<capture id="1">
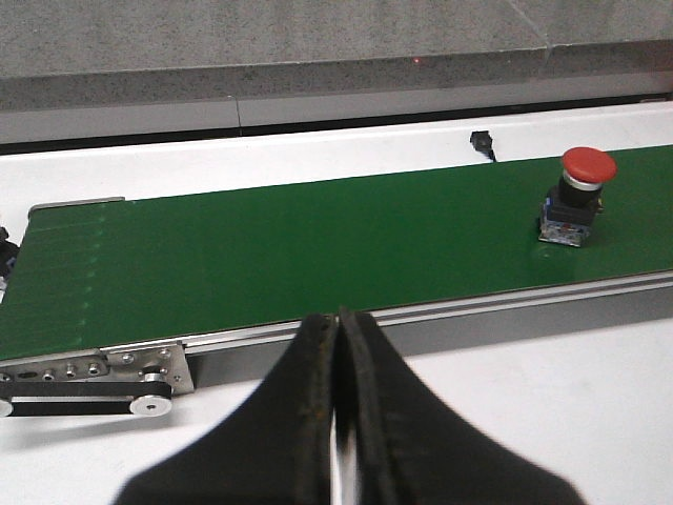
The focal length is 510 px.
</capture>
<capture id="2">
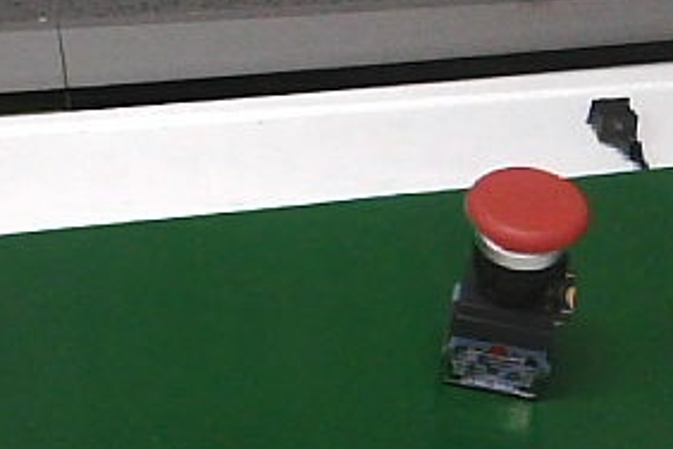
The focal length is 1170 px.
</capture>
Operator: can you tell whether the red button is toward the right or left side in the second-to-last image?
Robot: right
